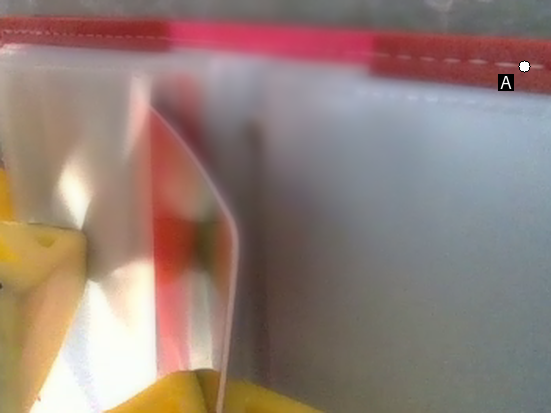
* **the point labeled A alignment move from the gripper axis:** 1.4 inches to the right / 2.1 inches up
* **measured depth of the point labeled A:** 2.7 inches
